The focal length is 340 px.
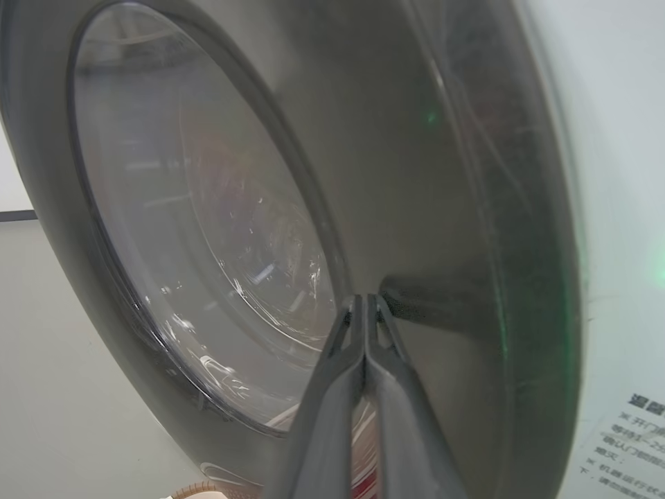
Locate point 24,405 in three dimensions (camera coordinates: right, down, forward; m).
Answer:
(-0.610, 0.310, 0.672)

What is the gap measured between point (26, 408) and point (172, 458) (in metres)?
0.338

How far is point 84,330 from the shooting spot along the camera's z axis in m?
0.858

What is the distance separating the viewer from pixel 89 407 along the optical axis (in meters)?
0.673

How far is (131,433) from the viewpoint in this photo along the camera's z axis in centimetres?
62.9

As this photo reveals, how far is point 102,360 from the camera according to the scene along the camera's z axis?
0.781 meters

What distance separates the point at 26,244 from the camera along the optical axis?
120.5 cm

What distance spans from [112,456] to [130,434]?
4.3 centimetres

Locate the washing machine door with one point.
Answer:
[449,172]

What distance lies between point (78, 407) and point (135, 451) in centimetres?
17.6

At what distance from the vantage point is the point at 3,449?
593 millimetres

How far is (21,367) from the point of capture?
29.75 inches

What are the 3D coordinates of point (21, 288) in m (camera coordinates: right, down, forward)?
(-0.913, 0.115, 1.006)

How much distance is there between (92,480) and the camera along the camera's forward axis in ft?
1.809
